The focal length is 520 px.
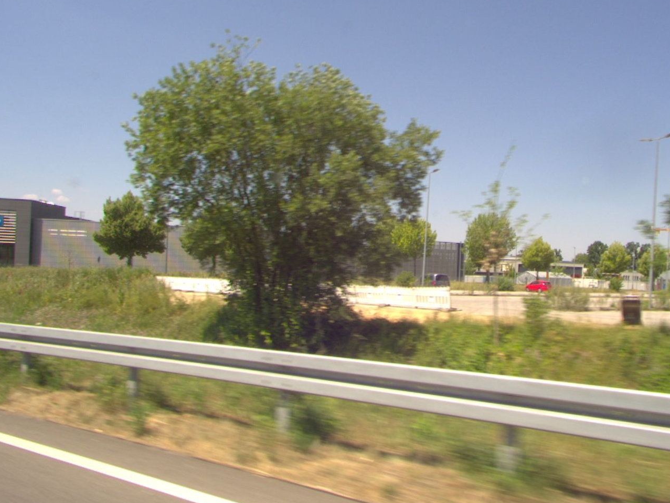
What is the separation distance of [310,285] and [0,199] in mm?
86325

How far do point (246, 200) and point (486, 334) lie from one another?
8.01 m

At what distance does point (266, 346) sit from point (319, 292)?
6.74 feet

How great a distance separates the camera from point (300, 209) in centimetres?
1240

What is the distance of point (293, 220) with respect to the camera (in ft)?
44.5

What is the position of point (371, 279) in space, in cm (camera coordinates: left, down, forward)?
(-95, 70, 1335)

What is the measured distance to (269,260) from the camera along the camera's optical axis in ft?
49.3

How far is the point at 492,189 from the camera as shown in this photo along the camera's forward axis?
475 inches

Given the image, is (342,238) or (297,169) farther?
(297,169)

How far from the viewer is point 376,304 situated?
98.9ft

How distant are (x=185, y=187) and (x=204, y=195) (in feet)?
3.72

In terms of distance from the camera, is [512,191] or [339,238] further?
[339,238]

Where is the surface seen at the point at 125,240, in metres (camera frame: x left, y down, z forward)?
(26.41, -1.30, 68.96)

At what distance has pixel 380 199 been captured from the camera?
12374mm

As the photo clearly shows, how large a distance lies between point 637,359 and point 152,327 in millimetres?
15038

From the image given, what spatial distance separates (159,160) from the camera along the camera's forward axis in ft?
43.0

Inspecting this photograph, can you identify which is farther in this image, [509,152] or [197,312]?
[197,312]

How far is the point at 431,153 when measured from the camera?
14.3 metres

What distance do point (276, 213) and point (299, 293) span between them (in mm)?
2102

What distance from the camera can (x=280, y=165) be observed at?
13.4 meters

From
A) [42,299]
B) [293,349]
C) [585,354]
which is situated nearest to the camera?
[585,354]

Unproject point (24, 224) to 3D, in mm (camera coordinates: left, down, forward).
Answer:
(46405, -3762, 83639)

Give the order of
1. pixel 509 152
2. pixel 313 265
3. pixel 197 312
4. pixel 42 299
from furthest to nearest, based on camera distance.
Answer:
pixel 42 299
pixel 197 312
pixel 313 265
pixel 509 152
